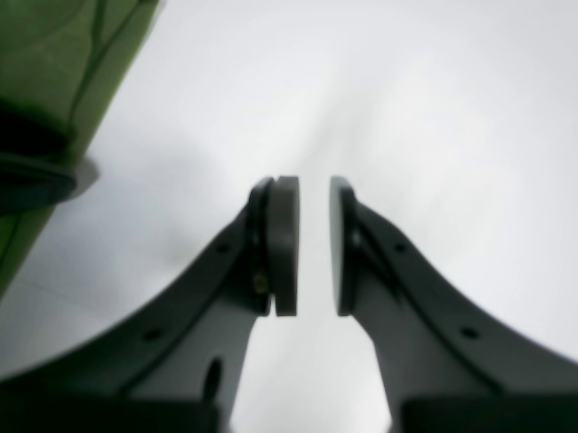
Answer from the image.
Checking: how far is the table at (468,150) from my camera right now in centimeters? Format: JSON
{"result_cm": 24.8}

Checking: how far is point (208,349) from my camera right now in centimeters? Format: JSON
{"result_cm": 6.8}

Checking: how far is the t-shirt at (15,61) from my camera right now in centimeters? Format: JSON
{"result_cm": 20.8}

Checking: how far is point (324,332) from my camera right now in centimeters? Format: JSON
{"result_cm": 20.9}

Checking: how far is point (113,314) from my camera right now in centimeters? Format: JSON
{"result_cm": 20.1}

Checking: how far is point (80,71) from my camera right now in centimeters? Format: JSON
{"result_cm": 22.2}

